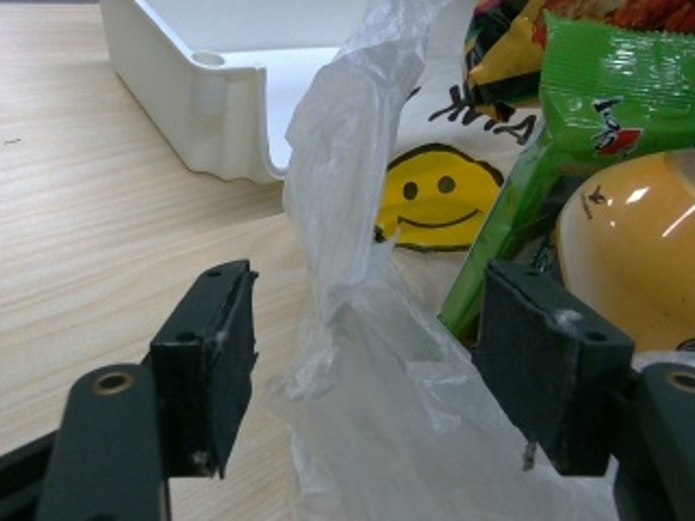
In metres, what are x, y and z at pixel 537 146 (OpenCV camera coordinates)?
(0.060, -0.036, 0.150)

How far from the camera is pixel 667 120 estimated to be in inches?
5.45

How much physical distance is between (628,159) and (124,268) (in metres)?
0.210

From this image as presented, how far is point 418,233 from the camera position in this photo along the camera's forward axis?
0.270 meters

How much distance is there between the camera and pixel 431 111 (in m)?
0.228

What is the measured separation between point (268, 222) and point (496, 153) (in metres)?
0.129

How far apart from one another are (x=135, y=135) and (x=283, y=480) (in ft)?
0.768

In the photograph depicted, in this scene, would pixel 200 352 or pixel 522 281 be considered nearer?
pixel 200 352

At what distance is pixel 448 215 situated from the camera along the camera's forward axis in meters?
0.262

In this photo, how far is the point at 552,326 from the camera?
0.077 metres

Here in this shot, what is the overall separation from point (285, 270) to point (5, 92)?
8.94 inches

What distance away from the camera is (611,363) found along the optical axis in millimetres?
71

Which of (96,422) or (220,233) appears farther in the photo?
(220,233)

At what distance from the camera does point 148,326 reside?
205 mm

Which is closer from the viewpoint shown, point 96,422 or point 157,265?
point 96,422

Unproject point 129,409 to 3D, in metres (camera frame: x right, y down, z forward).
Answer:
(-0.028, 0.019, 0.060)

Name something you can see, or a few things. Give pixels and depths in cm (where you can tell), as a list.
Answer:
- bottle (676, 248): 10.8 cm
- plastic film (348, 218)

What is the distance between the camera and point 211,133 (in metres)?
0.259
